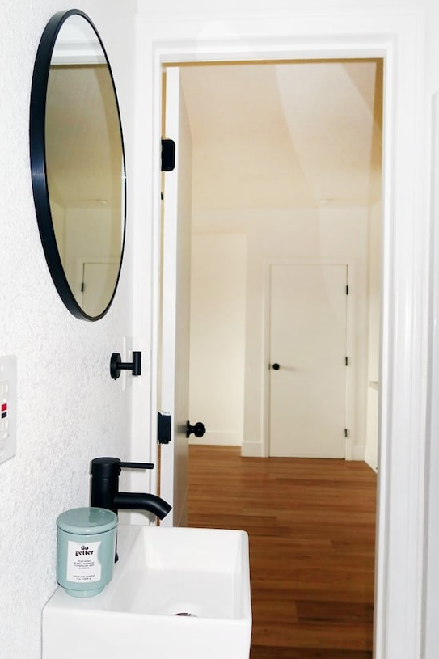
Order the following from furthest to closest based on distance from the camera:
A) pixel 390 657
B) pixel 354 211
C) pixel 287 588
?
pixel 354 211, pixel 287 588, pixel 390 657

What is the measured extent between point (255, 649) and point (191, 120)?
275 centimetres

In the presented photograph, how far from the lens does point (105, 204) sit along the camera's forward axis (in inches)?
43.3

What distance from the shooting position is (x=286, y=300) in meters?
5.53

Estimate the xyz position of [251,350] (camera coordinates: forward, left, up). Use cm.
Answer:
(555, -32, -21)

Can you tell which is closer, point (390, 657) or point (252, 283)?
point (390, 657)

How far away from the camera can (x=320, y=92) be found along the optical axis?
2851mm

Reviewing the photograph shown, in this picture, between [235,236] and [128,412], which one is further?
[235,236]

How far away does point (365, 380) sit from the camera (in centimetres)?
547

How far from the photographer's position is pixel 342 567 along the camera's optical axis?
3045mm

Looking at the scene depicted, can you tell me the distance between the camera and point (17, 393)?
2.28 ft

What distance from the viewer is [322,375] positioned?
549 centimetres

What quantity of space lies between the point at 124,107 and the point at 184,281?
2.24 ft

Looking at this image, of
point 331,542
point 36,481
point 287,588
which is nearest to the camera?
point 36,481

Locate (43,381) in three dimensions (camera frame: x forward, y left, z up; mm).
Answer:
(800, 259, -76)

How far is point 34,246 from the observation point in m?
0.75

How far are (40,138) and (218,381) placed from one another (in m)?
5.38

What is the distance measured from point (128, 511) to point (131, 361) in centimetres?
41

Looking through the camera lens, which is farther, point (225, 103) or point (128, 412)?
point (225, 103)

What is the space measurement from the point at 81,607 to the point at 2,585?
175mm

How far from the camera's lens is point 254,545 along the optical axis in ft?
10.9

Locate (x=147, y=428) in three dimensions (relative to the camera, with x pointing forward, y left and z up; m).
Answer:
(1.51, 0.20, -0.27)

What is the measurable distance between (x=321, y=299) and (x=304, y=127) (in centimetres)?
242
